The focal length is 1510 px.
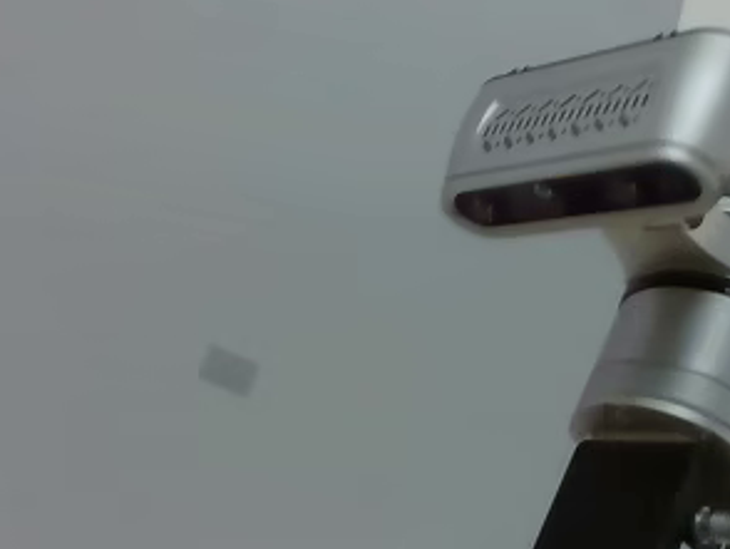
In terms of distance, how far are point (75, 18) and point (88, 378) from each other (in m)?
0.205

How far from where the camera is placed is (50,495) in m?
0.844

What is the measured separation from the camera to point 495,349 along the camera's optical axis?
826 mm

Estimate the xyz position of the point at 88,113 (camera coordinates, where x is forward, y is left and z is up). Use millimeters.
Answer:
(856, 157, 92)

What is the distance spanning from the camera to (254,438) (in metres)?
0.835

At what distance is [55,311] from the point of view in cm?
85.1

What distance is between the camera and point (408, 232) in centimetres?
83.5

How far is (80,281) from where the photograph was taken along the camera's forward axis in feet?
2.791

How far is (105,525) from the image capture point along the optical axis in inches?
33.07

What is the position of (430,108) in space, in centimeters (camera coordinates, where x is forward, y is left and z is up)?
(83.8, -3.5, 9.0)

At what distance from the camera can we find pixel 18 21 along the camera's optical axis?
2.831 ft

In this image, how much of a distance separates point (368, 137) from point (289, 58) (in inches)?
2.48

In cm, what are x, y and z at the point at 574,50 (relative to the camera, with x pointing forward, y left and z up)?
(83.4, -10.9, 11.7)

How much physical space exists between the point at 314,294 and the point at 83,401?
0.145m

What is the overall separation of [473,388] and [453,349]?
24 millimetres

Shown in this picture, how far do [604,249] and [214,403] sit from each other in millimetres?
225

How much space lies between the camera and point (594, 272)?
82.4 cm

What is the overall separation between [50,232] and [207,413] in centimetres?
13.8
